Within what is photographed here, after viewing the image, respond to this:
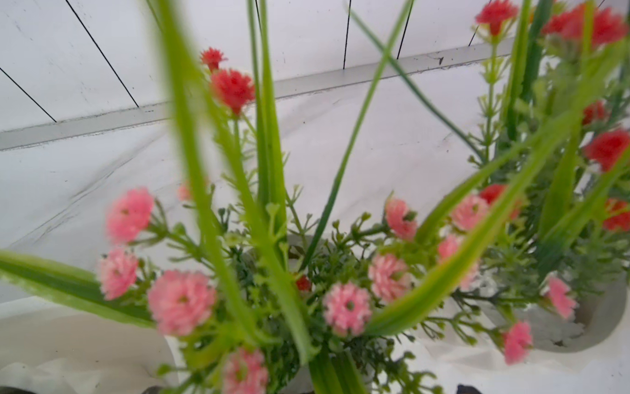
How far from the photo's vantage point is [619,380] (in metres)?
0.184

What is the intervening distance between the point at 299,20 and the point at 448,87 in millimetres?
136

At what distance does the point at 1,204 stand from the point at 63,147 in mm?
58

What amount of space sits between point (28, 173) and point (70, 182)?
36mm

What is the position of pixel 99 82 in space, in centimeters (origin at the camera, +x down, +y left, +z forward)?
(-9.2, 18.8, 26.9)

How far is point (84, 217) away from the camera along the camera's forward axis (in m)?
0.219

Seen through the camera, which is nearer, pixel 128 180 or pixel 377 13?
pixel 128 180

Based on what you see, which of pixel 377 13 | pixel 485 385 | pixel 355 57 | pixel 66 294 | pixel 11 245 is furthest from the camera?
pixel 355 57

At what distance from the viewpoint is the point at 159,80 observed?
283mm

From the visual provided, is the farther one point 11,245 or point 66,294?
point 11,245

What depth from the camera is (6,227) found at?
215mm

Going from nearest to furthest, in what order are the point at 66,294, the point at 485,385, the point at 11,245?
the point at 66,294 → the point at 485,385 → the point at 11,245

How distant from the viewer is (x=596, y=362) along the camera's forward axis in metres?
0.188

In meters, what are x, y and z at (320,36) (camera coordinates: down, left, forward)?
(-0.131, -0.005, 0.286)

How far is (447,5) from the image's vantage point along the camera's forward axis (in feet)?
0.967

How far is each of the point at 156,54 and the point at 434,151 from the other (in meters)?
0.237

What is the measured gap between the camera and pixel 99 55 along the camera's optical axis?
0.826 ft

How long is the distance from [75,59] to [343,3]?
220 millimetres

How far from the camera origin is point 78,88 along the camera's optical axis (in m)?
0.269

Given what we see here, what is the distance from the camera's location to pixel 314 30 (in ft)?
0.920

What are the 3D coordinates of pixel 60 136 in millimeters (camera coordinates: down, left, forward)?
(-46, 210, 251)
